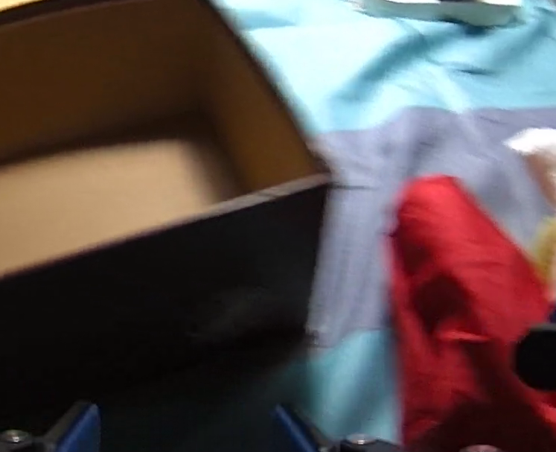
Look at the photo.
How far back is point 528,31 relative to point 288,340, as seen by the camera? I need it in m. Tell me briefly. Relative to point 288,340, point 528,31 is further back by 0.225 m.
Which one is more in the foreground, point 527,155 or point 362,26? Use a full sentence. Of point 527,155 and point 362,26, the shallower in depth is point 527,155.
distance camera point 281,46
I need it in m. Tell me briefly. The range from the camera to point 281,46 is 0.458 m.
Give me the range from the camera to point 166,197. I need it in m. Tell me briefly. The depth at point 166,197 is 0.350 m.
So is point 513,94 further from the camera than 0.2 m, would you say? Write 1 for yes and 0 for no. 1
